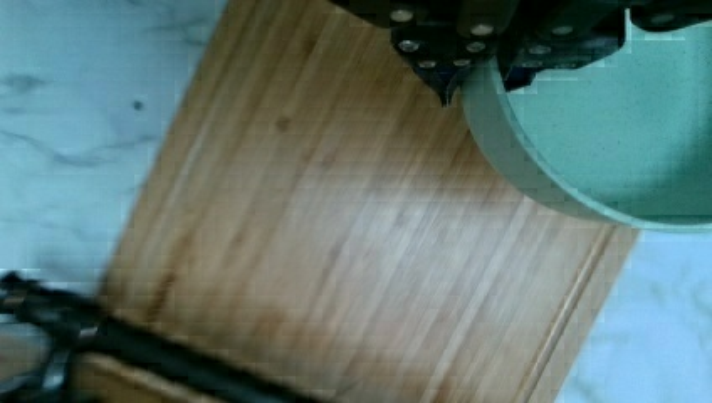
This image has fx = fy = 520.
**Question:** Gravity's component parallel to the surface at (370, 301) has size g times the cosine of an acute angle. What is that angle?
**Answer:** About 89 degrees.

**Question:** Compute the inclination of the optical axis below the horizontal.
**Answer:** About 87 degrees.

